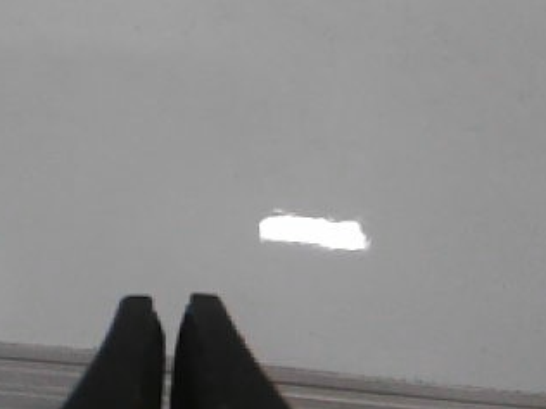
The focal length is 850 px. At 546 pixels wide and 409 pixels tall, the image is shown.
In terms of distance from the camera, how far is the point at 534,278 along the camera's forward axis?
0.169 m

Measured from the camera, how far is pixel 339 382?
15.6 cm

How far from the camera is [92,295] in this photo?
6.26 inches

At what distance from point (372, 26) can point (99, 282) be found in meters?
0.073

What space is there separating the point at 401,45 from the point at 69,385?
3.55 inches

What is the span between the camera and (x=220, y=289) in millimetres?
162

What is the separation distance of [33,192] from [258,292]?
4.6 cm

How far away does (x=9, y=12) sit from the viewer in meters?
0.160

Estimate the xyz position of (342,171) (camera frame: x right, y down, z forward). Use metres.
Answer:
(0.013, -0.006, 0.166)

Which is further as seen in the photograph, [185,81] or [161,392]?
[185,81]

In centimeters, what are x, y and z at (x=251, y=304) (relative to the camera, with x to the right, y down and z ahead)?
(-0.4, 1.8, 16.1)

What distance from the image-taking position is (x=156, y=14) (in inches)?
6.41

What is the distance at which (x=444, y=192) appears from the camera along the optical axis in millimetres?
168

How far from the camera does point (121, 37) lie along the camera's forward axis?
0.532 feet

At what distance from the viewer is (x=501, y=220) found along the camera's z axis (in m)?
0.169

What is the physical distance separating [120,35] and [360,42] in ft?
0.155

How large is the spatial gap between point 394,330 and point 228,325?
0.067 metres

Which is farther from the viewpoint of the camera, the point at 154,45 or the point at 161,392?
the point at 154,45

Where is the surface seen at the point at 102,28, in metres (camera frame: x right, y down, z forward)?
(-0.033, -0.034, 0.162)

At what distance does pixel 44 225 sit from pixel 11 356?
0.96 inches
